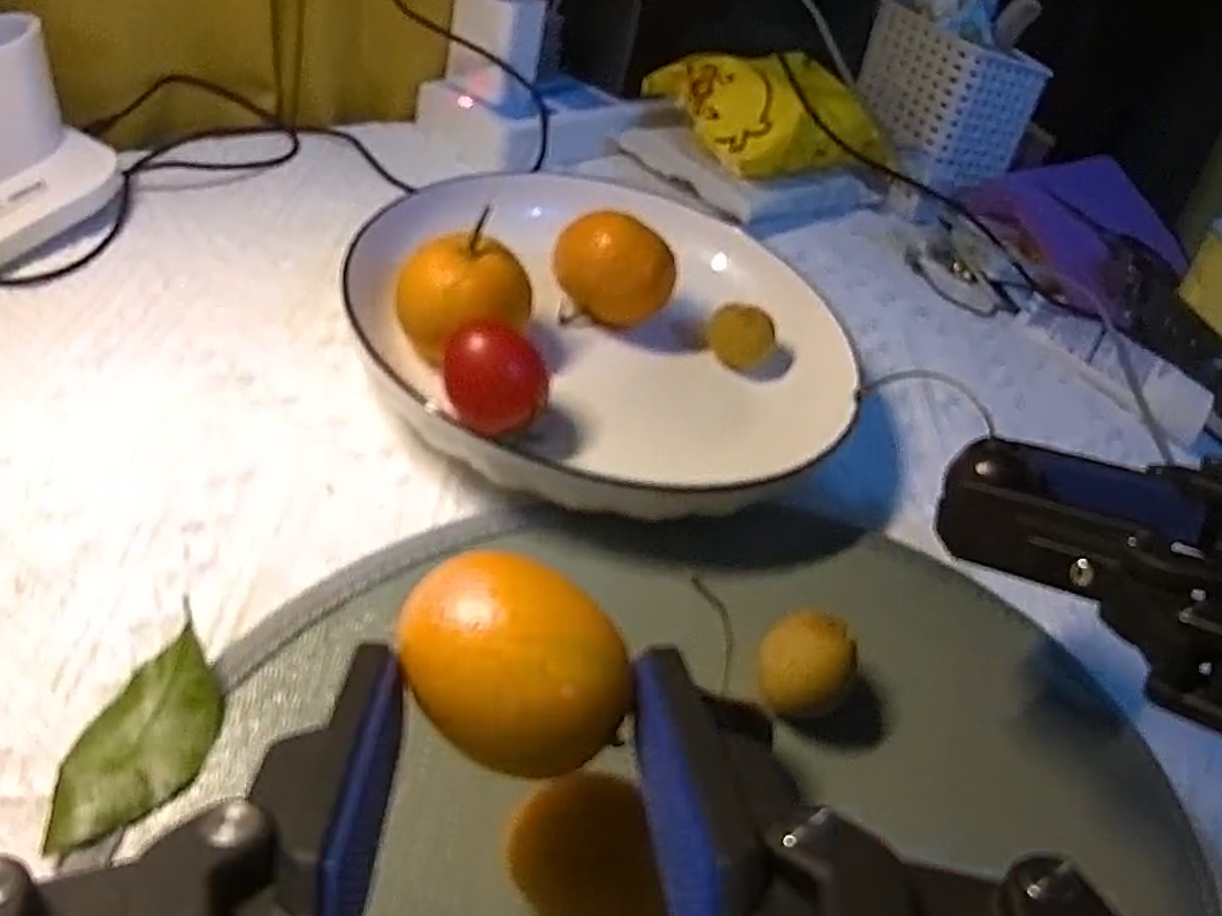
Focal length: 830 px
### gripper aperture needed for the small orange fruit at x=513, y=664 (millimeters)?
36

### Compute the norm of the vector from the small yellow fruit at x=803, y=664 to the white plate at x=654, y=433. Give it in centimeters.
10.0

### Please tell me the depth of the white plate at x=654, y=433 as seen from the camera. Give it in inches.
10.2

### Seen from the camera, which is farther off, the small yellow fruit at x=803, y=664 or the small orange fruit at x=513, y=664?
small yellow fruit

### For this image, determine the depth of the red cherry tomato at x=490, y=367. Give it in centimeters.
22.7

